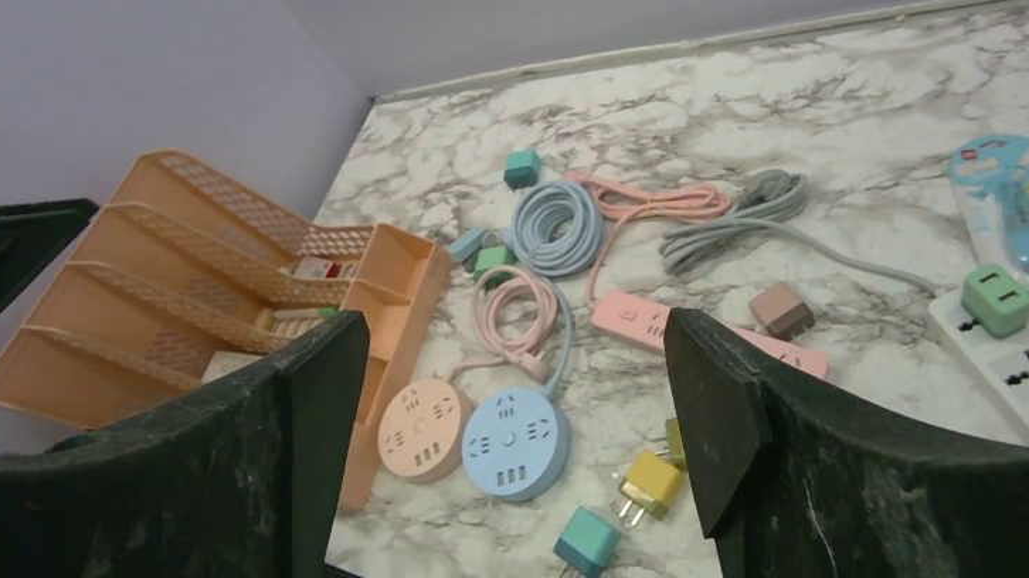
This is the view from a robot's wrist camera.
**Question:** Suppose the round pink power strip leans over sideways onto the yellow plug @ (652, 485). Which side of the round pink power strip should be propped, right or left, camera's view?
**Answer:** right

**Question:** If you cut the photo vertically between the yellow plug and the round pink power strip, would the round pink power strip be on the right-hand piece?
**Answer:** no

